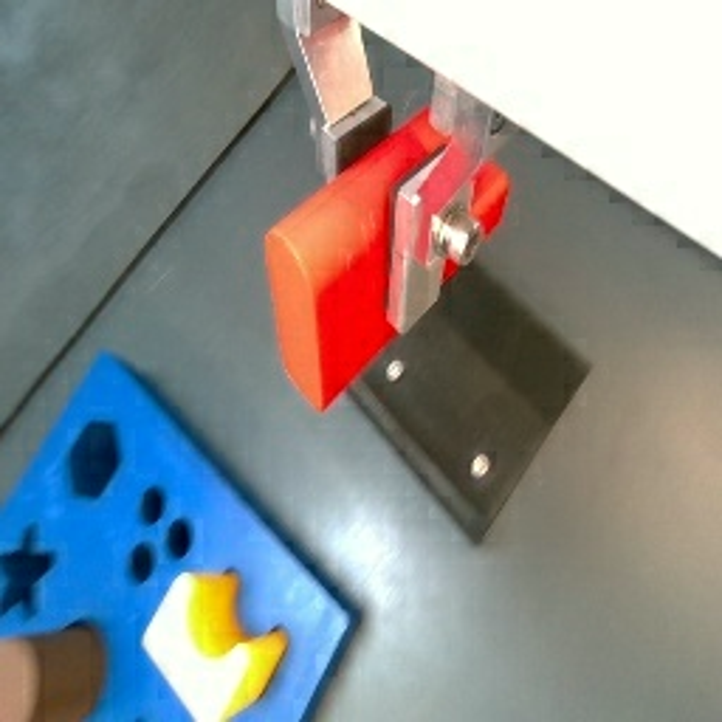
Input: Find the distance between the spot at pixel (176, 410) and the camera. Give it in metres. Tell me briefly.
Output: Maybe 0.342 m.
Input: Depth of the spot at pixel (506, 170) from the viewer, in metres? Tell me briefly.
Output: I'd estimate 0.348 m.
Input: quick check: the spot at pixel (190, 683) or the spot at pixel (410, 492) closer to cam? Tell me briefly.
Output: That would be the spot at pixel (190, 683).
